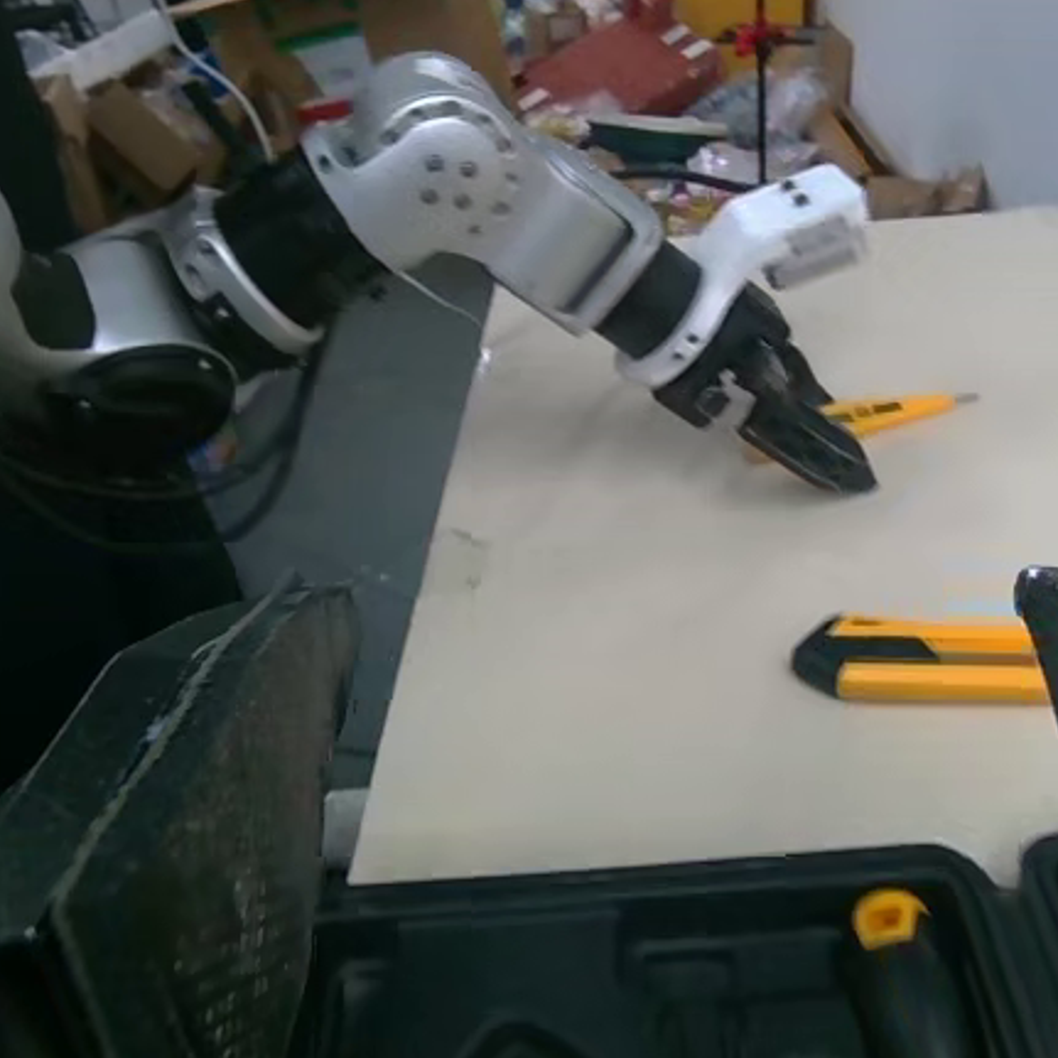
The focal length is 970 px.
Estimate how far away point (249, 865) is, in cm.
6.9
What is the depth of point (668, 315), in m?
0.394
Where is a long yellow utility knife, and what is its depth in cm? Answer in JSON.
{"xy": [865, 661], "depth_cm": 33.2}
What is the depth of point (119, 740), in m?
0.064
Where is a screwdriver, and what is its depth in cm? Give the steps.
Position in the image: (919, 1037)
Edges: (857, 1012), (956, 982)
Size in the image = √((956 - 857)² + (1012 - 982)²) = 103 px
Real size ≈ 2.5 cm
Distance from the camera = focal length × real size / size in the image = 970 × 2.5 / 103 = 23.5 cm
